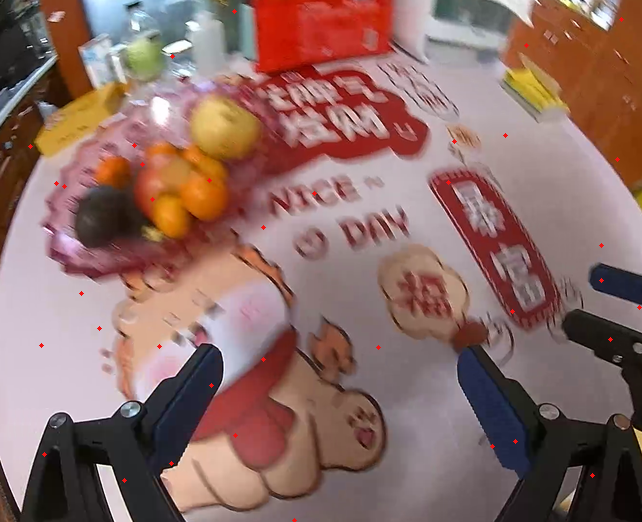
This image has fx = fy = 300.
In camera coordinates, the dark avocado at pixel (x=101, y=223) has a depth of 207 mm.
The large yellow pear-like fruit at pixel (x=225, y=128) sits 234 mm from the camera.
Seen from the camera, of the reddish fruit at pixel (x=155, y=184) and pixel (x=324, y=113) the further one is pixel (x=324, y=113).
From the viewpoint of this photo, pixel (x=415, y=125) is 379 mm away.
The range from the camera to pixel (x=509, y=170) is 345 mm.
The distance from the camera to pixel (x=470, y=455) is 183 mm.
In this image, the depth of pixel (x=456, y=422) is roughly 198 mm.
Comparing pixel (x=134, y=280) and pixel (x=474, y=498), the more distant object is pixel (x=134, y=280).
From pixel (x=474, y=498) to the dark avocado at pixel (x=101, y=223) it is 392 mm.
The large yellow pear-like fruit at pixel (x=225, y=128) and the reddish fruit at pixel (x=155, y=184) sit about 82 mm from each other.
